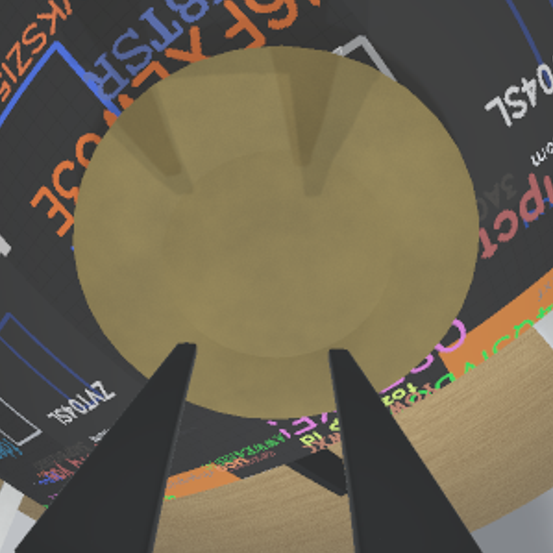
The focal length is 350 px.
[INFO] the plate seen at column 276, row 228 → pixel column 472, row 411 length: 188.1 cm.
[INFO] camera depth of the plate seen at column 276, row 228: 15.9 cm.
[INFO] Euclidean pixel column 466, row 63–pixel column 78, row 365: 28.8 cm.
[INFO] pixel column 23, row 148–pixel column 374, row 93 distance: 17.0 cm.
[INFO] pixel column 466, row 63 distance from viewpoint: 12.4 cm.
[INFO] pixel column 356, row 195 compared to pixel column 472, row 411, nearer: Pixel column 356, row 195.
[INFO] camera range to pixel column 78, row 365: 20.7 cm.
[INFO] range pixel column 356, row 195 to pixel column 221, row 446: 21.2 cm.
